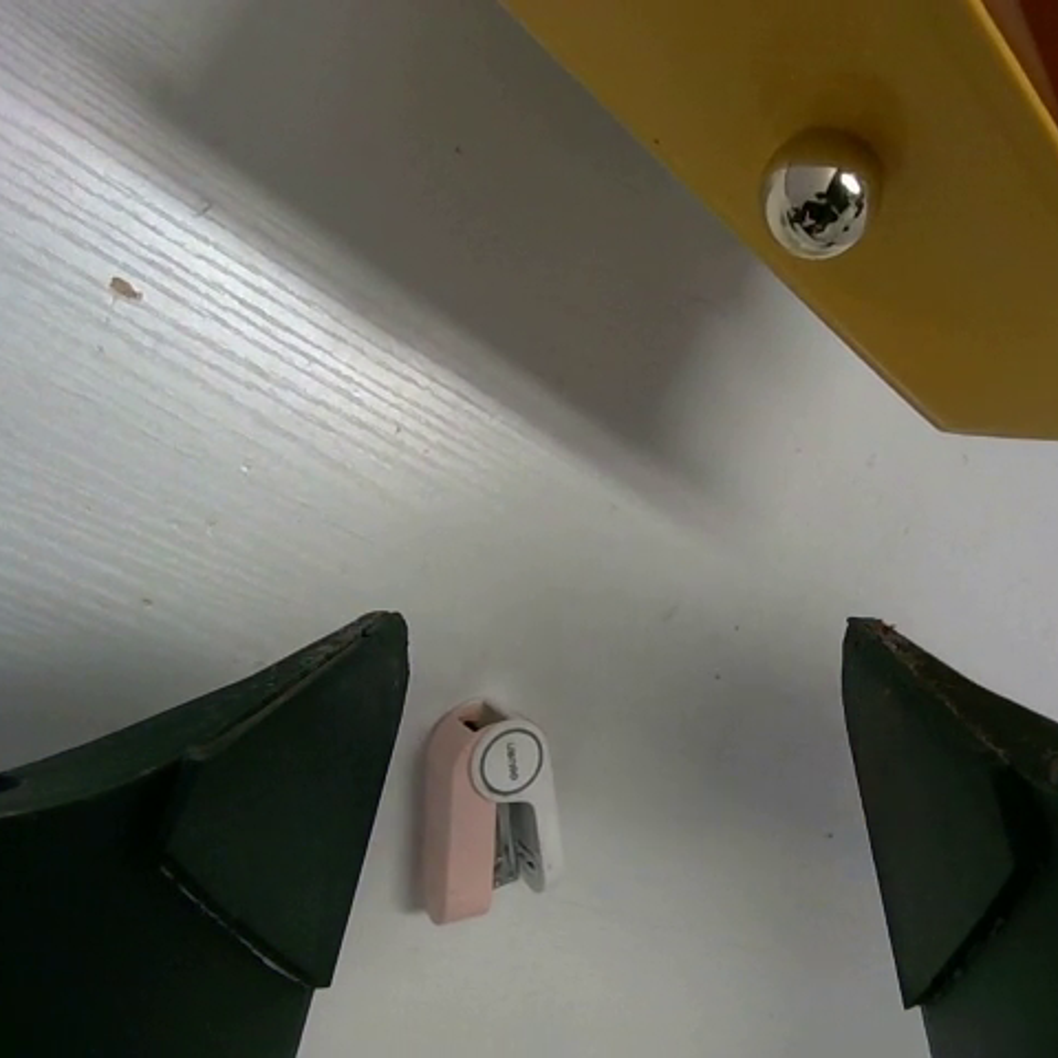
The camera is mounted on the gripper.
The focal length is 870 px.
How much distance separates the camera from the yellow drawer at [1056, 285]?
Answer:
6.7in
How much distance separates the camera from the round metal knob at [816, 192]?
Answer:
6.1in
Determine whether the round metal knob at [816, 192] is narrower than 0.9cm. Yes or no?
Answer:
no
